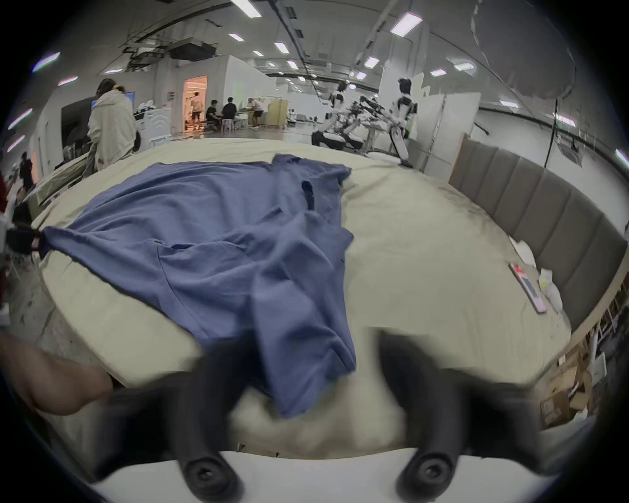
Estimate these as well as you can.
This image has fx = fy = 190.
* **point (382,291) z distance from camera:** 8 in
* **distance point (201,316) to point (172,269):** 3 in
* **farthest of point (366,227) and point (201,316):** point (366,227)
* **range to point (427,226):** 14 in
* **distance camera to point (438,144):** 93 in
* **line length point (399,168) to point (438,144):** 102 in
